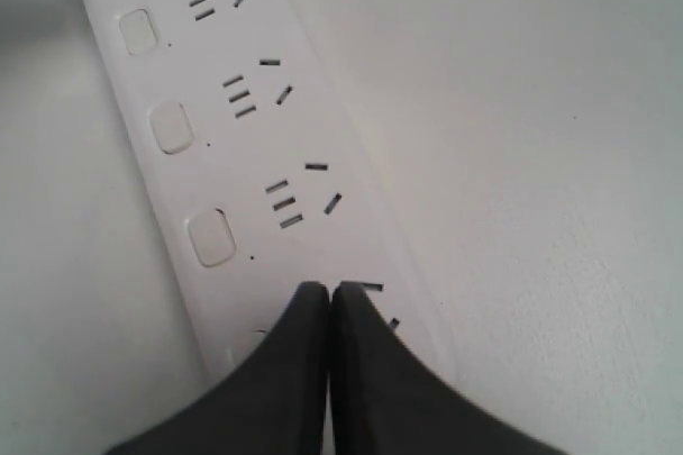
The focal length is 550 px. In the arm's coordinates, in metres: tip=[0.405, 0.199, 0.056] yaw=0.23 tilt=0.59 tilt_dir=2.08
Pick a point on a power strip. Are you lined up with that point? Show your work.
Power strip: at (264, 191)
Where the gripper would land: (360, 337)
Offset right in the picture ≈ -0.030 m
Offset up in the picture ≈ 0.046 m
Picture right, in the arm's axes = (cos(yaw), sin(yaw)) = (cos(0.23), sin(0.23)) = (0.974, 0.228)
Picture up, in the arm's axes = (-sin(yaw), cos(yaw)) = (-0.228, 0.974)
Move = offset right × picture right + offset up × picture up = -0.030 × (0.974, 0.228) + 0.046 × (-0.228, 0.974) = (-0.040, 0.038) m
New position = tip + move = (0.405, 0.199) + (-0.040, 0.038) = (0.365, 0.237) m
Distance to move = √((-0.040)² + 0.038²) = 0.055 m
Lined up (within 0.02 m)? 0.055 ≥ 0.02, so no
